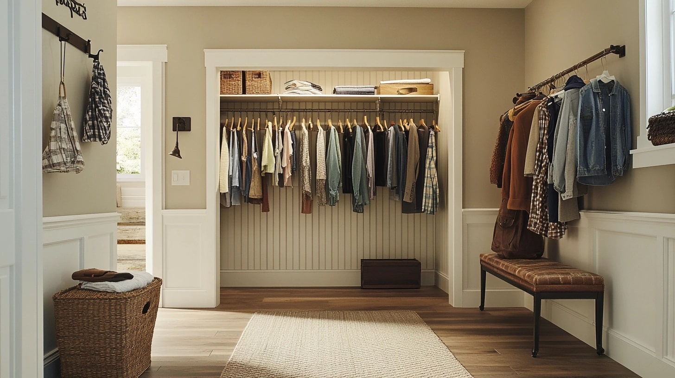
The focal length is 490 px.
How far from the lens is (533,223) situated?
10.6 ft

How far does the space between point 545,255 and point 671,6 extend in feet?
6.48

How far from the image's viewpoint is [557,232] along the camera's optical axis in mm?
3162

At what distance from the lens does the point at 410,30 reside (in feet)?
14.2

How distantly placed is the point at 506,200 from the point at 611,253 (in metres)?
0.93

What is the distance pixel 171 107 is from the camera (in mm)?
4258

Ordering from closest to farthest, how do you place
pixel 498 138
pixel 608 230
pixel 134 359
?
pixel 134 359 < pixel 608 230 < pixel 498 138

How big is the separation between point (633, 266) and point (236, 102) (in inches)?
153

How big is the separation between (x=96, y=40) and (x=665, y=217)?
10.7ft

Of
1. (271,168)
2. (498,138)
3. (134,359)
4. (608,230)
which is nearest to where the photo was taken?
(134,359)

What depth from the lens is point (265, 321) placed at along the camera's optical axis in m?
3.70

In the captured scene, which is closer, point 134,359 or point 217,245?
point 134,359

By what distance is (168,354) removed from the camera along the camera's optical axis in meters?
2.98

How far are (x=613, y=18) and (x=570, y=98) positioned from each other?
1.79 feet

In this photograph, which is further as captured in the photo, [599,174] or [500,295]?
[500,295]

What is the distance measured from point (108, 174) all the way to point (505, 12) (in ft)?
11.4

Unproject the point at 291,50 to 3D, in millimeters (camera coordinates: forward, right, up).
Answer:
(4246, -396, 1187)

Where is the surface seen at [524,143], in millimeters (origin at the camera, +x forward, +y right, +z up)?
(3463, 1306, 316)

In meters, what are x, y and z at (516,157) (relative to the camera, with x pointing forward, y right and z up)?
(3.46, 1.25, 0.22)

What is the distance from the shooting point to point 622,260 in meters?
2.82

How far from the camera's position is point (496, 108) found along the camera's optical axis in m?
4.31

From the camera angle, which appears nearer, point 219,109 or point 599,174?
point 599,174

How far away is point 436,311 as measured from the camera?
404 cm
